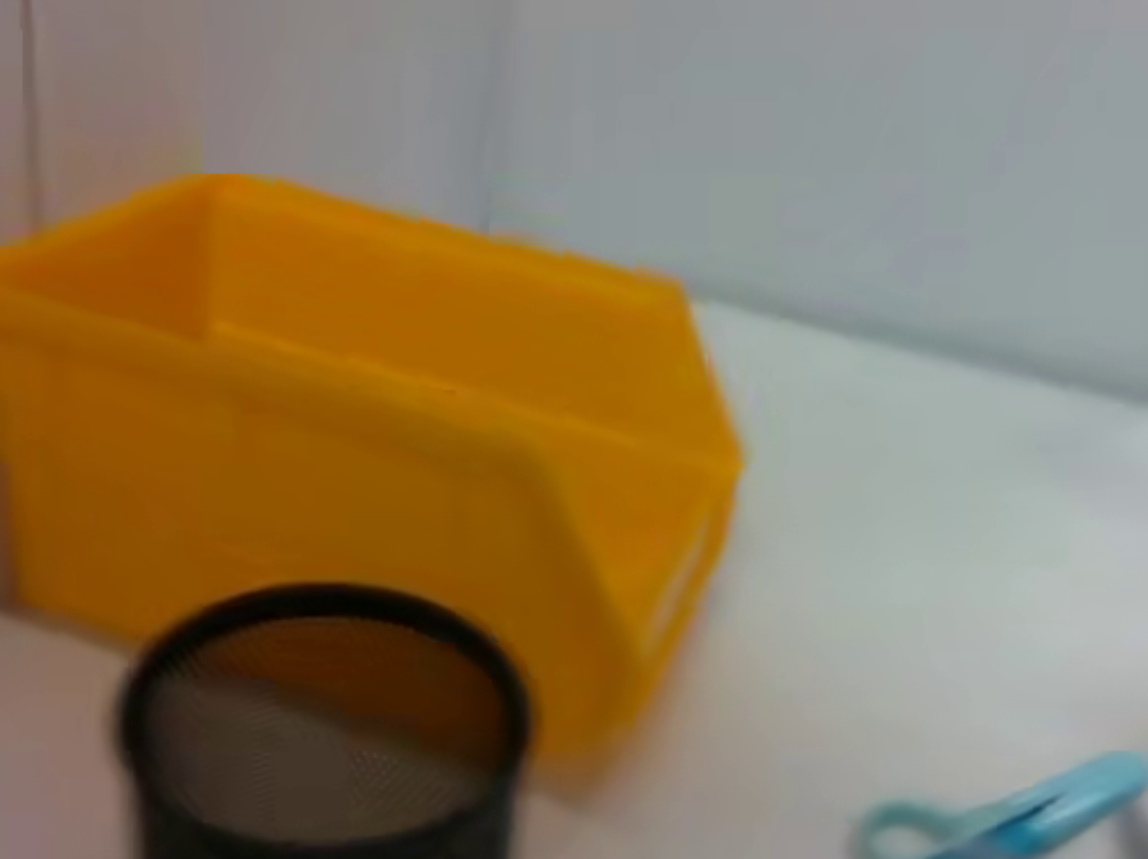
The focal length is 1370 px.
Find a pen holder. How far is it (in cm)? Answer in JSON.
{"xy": [323, 790], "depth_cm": 33.7}
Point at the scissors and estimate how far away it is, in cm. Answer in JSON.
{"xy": [1009, 844], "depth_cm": 40.8}
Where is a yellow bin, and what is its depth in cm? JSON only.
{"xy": [346, 452], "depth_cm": 37.7}
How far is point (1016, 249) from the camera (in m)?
0.755
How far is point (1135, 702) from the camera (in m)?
0.498
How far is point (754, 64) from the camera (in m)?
0.753
